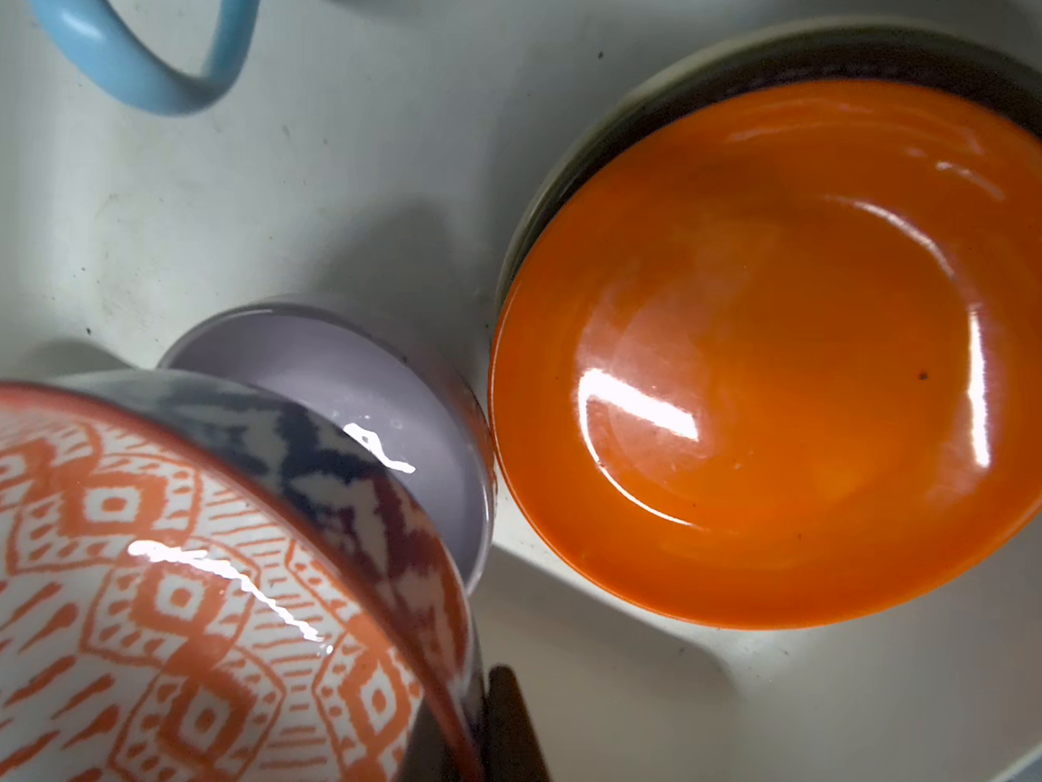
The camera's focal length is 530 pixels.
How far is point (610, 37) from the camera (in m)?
0.157
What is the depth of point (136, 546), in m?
0.120
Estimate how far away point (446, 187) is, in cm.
18.1
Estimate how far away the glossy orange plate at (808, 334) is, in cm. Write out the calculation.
Real size ~ 14.6 cm
Opposite edges: (753, 92), (861, 614)
Apparent size = sqrt((861 - 753)**2 + (614 - 92)**2) = 533 px
Depth = focal length * real size / apparent size = 530 * 14.6 / 533 = 14.5 cm
